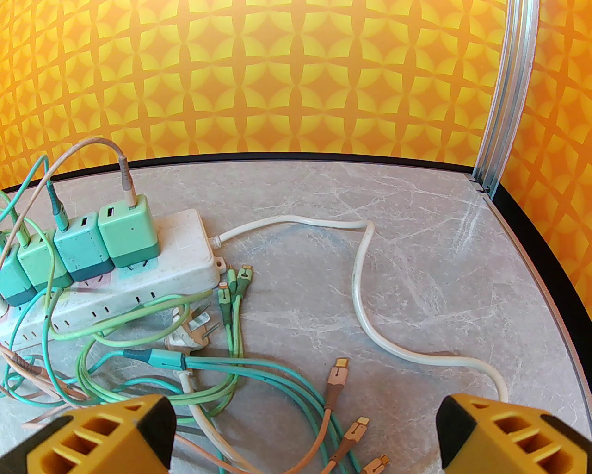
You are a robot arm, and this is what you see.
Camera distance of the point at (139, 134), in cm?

39.2 cm

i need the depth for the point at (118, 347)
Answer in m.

0.195 m

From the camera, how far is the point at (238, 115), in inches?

15.2 in

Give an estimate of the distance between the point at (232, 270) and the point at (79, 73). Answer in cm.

41.0 cm

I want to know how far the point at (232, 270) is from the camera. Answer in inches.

9.8 in

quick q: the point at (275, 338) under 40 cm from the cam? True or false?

true

